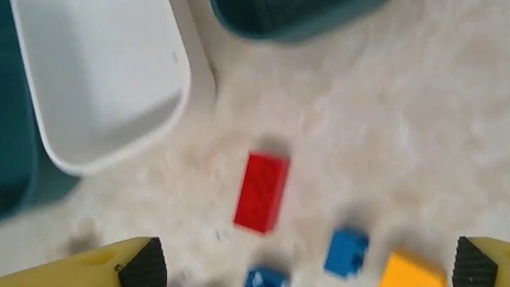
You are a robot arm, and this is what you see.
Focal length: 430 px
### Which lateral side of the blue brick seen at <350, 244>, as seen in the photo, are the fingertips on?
left

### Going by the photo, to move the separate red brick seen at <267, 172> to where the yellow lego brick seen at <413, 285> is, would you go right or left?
right

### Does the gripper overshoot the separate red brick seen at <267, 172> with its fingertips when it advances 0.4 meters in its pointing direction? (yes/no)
yes

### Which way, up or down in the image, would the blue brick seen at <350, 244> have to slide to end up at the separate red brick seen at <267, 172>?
up

